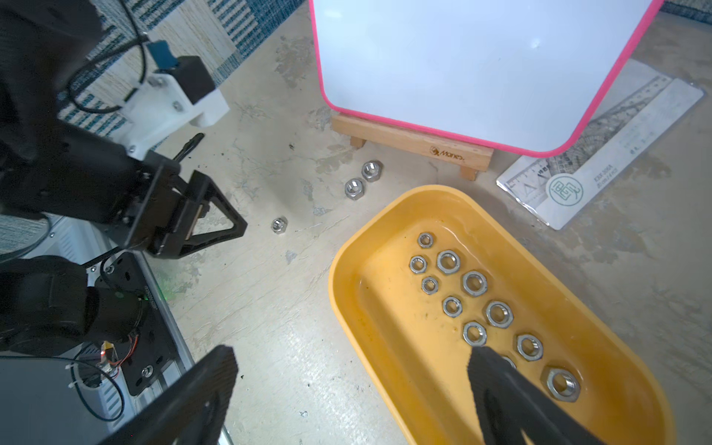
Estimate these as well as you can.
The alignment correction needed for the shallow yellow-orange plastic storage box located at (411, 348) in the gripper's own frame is 6 cm right and 15 cm down.
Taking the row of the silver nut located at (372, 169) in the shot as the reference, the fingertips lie below it.
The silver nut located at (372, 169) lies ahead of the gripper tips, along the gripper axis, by 29 cm.
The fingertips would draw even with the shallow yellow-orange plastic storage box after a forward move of 12 cm.
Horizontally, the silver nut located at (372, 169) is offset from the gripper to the right.
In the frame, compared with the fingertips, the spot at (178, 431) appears lower.
